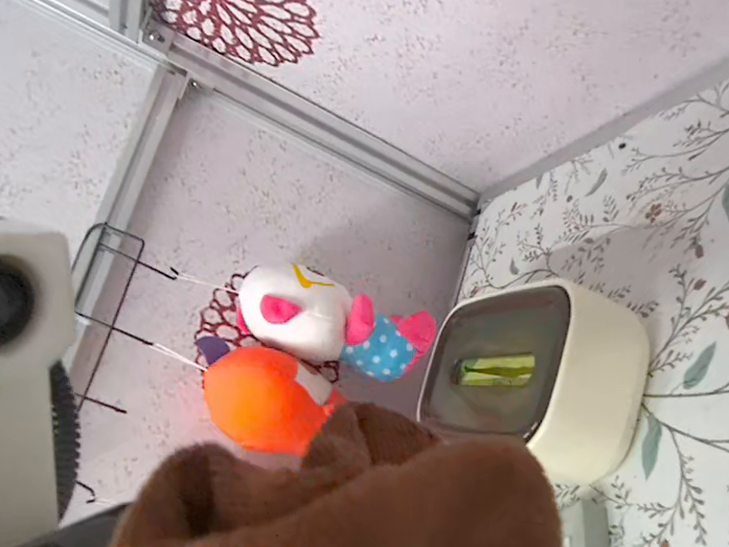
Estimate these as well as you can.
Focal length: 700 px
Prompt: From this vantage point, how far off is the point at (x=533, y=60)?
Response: approx. 24.5 in

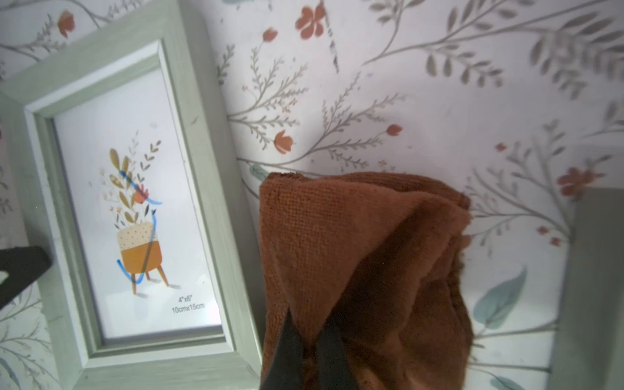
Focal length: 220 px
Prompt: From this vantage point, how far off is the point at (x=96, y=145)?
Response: approx. 5.9 in

